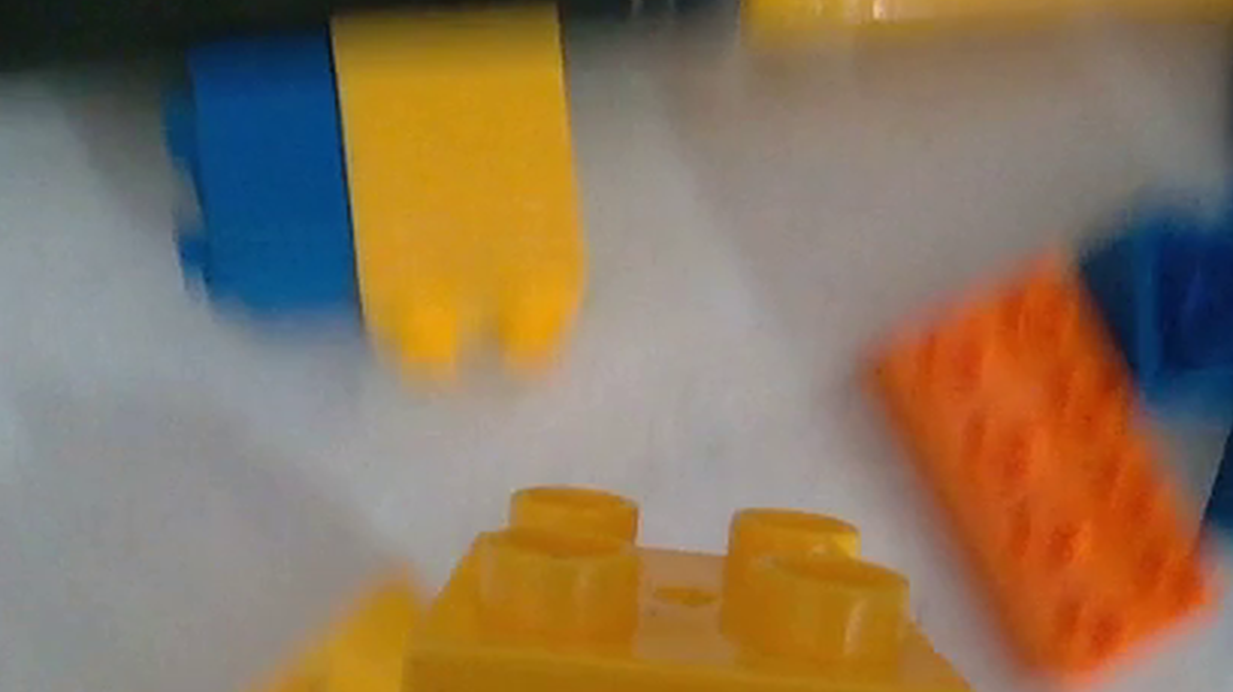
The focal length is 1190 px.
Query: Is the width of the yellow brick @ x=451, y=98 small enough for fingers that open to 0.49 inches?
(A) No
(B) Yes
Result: (A)
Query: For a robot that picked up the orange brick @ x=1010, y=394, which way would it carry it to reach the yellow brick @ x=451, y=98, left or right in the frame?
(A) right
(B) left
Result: (B)
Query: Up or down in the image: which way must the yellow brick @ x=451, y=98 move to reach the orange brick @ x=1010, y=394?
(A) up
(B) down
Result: (B)
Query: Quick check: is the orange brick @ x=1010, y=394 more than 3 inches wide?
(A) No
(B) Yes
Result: (A)
